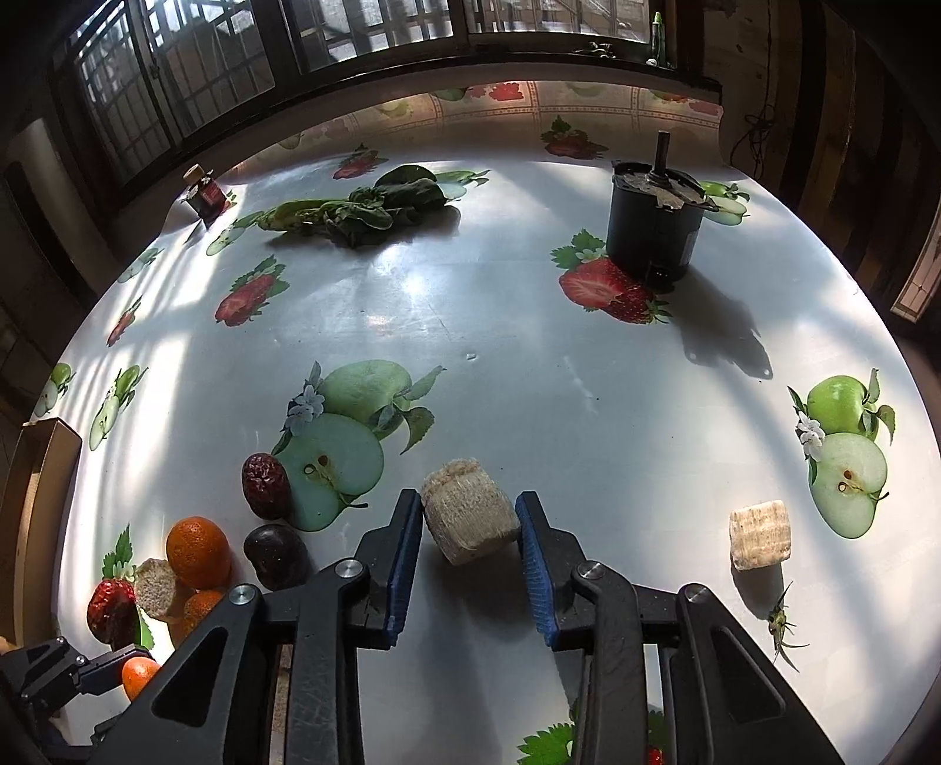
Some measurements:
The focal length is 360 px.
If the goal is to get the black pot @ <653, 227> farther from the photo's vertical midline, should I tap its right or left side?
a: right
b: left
b
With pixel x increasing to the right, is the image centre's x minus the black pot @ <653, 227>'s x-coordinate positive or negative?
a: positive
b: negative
b
